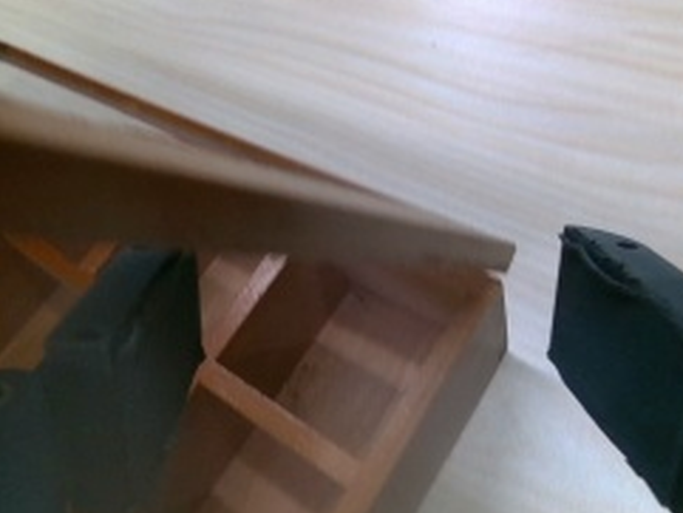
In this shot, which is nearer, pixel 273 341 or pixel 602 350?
pixel 602 350

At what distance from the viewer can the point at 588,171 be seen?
245mm

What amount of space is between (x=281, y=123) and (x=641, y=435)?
0.824 ft

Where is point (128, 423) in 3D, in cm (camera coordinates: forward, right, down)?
(7.6, -2.6, 2.1)

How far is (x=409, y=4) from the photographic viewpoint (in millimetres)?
324

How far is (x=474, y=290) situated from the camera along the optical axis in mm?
177

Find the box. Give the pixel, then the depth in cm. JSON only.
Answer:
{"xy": [350, 358], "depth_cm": 23.0}

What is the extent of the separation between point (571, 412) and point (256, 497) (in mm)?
108

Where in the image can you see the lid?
(80,194)

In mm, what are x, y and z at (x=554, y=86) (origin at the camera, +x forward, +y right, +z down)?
(271, 94, -75)

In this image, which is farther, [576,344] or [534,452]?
[534,452]

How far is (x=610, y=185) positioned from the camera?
0.239m

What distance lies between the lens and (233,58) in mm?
341

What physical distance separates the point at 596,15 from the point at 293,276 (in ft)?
0.641

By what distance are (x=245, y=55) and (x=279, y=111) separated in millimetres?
54

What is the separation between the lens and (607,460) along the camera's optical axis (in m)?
0.193

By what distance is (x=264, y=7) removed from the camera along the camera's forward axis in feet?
1.169

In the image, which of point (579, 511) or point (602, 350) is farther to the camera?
point (579, 511)

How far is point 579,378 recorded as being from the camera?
93 mm
